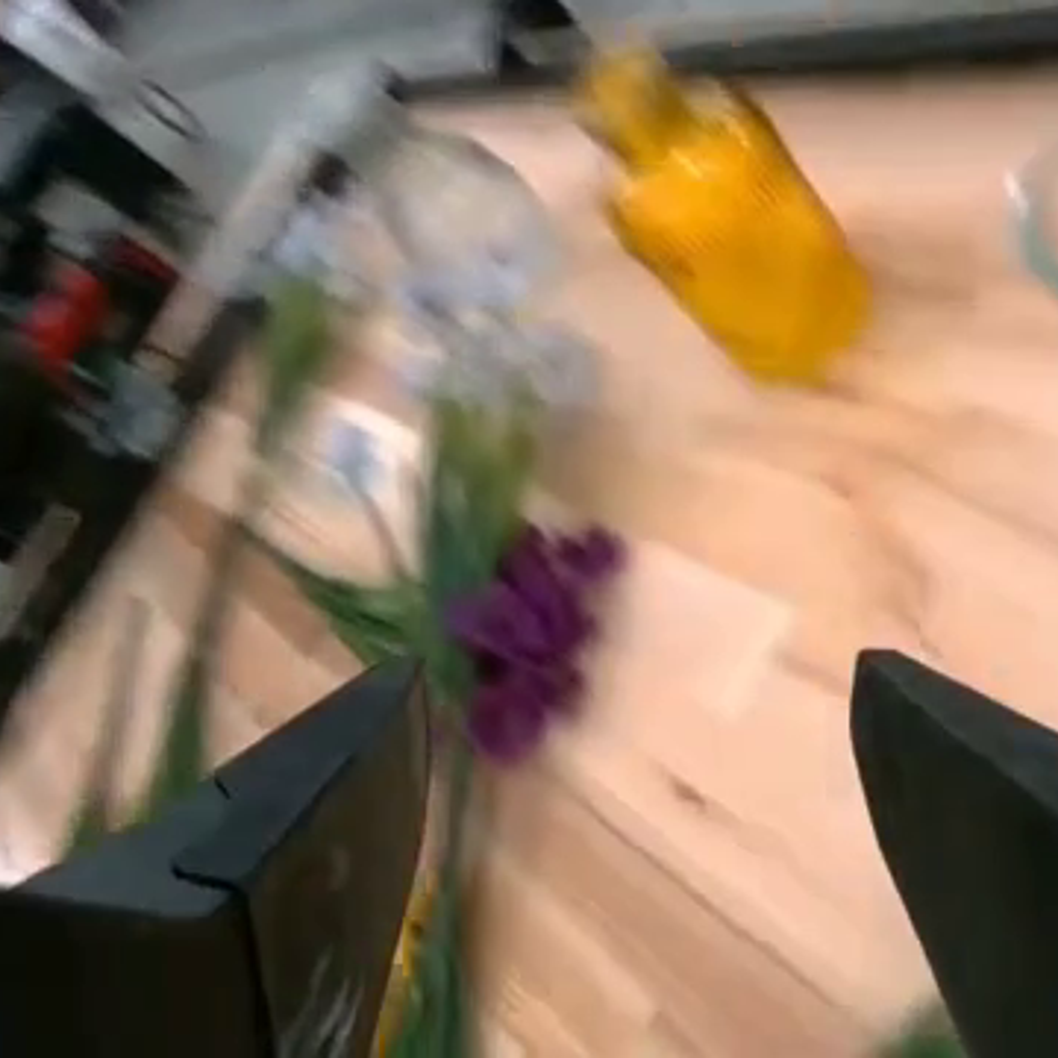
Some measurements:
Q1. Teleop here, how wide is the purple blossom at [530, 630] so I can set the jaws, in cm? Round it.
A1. 5 cm.

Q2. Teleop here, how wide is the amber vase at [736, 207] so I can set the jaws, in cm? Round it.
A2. 6 cm.

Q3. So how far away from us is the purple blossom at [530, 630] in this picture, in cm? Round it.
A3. 37 cm.

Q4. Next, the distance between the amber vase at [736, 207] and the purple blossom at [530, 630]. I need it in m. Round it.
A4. 0.17 m.

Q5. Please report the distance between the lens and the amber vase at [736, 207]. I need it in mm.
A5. 312 mm.

